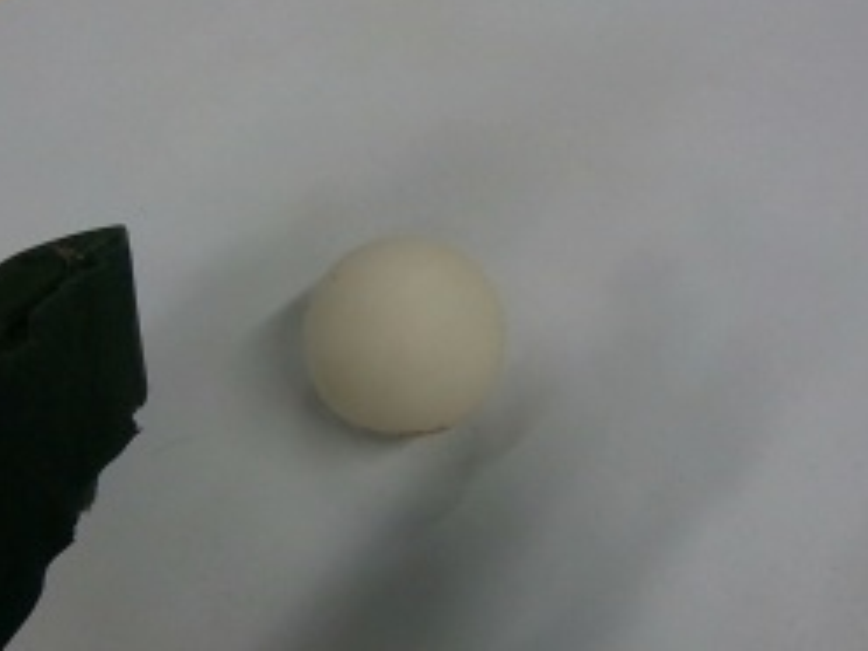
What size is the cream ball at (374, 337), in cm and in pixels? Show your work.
Physical size ≈ 4.0 cm
Endpoints: (299, 337), (505, 337)
Apparent size = 505 - 299 = 206 px
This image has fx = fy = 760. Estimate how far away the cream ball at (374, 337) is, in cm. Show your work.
Distance from the camera = focal length × physical size / apparent size = 760 × 4.0 / 206 = 14.8 cm
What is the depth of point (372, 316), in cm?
13.8
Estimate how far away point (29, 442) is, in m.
0.069
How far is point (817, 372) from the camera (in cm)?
17.9
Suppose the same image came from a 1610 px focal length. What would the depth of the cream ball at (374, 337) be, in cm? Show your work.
Distance from the camera = focal length × physical size / apparent size = 1610 × 4.0 / 206 = 31.3 cm
